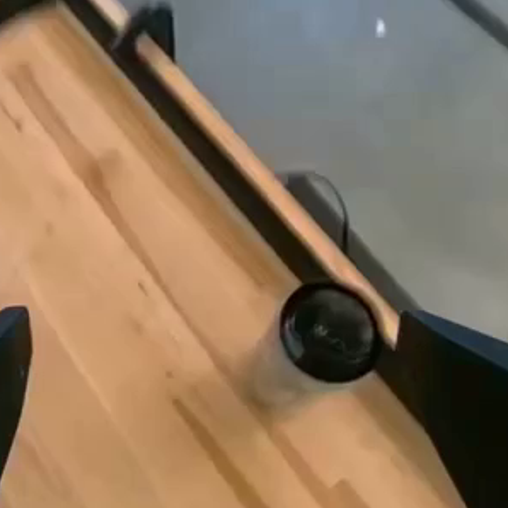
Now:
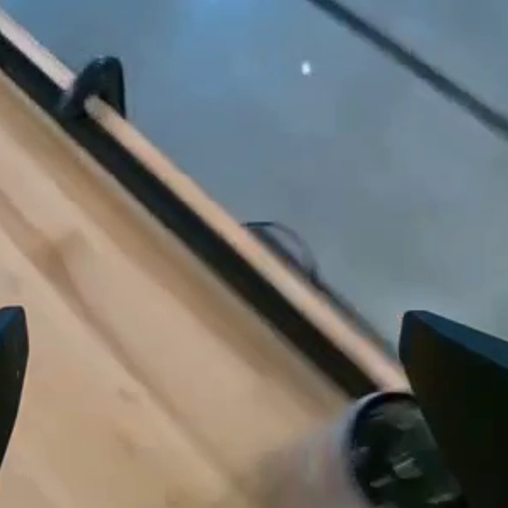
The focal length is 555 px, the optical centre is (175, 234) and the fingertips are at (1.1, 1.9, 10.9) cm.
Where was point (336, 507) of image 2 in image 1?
[283, 377]
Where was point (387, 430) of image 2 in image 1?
[317, 310]
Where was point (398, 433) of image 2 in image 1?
[324, 313]
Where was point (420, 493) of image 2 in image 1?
[339, 356]
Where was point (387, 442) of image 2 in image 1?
[316, 318]
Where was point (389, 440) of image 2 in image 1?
[317, 317]
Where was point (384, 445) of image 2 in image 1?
[313, 321]
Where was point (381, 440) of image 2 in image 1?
[311, 318]
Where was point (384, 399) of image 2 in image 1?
[321, 287]
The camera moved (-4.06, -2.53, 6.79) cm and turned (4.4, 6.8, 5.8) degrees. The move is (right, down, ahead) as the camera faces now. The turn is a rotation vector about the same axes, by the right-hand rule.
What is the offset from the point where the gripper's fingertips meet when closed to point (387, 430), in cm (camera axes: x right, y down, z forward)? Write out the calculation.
Match in image 1: (317, 310)
Lens distortion: small
With the camera's turn undone = (317, 310) rotated by (-4.4, -6.8, -5.8) degrees = (259, 340)
Disparity in x = 259 - 387 = -128 px
Pixels from centre = 259 - 175 = 84 px
Depth = (focal length * move right - pixels from centre * move ahead) / disparity = (555 * (-4.06) - 84 * 6.79) / (-128) = (-2253.3 - 570.36) / (-128) = -2823.66 / (-128) = 22.1 cm
Right of the camera = (x - centre x) * depth / focal length = (387 - 175) * 22.1 / 555 = 8.4 cm
Down from the camera = (y - centre y) * depth / focal length = (430 - 234) * 22.1 / 555 = 7.8 cm
Offset = (right, down, depth) - fingertips = (8.4, 7.8, 22.1) - (1.1, 1.9, 10.9) = (7.3, 5.9, 11.2) cm
Between the fingers? no
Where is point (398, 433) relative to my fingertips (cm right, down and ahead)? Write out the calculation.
Match in image 1: (324, 313)
Lens distortion: small
With the camera's turn undone = (324, 313) rotated by (-4.4, -6.8, -5.8) degrees = (266, 342)
Disparity in x = 266 - 398 = -132 px
Pixels from centre = 266 - 175 = 91 px
Depth = (focal length * move right - pixels from centre * move ahead) / disparity = (555 * (-4.06) - 91 * 6.79) / (-132) = (-2253.3 - 617.89) / (-132) = -2871.19 / (-132) = 21.8 cm
Right of the camera = (x - centre x) * depth / focal length = (398 - 175) * 21.8 / 555 = 8.8 cm
Down from the camera = (y - centre y) * depth / focal length = (433 - 234) * 21.8 / 555 = 7.8 cm
Offset = (right, down, depth) - fingertips = (8.8, 7.8, 21.8) - (1.1, 1.9, 10.9) = (7.7, 5.9, 10.9) cm
Between the fingers? no
